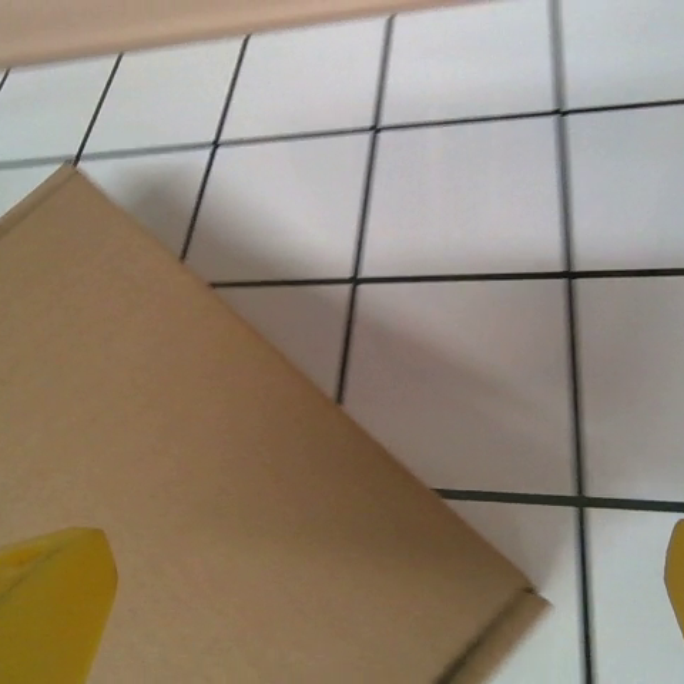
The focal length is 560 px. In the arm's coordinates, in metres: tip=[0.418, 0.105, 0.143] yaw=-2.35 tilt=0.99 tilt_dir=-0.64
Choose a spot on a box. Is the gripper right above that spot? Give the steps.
Box: at (161, 485)
Where the gripper would land: (442, 600)
Offset right in the image ≈ -0.095 m
Offset up in the image ≈ 0.039 m
Image right, in the arm's axes = (cos(yaw), sin(yaw)) = (cos(-2.35), sin(-2.35)) = (-0.703, -0.711)
Image up, in the arm's axes = (-sin(yaw), cos(yaw)) = (0.711, -0.703)
Move = offset right × image right + offset up × image up = -0.095 × (-0.703, -0.711) + 0.039 × (0.711, -0.703) = (0.095, 0.040) m
New position = tip + move = (0.418, 0.105) + (0.095, 0.040) = (0.513, 0.145) m
Distance to move = √(0.095² + 0.040²) = 0.103 m
Lined up (within 0.02 m)? 0.103 ≥ 0.02, so no
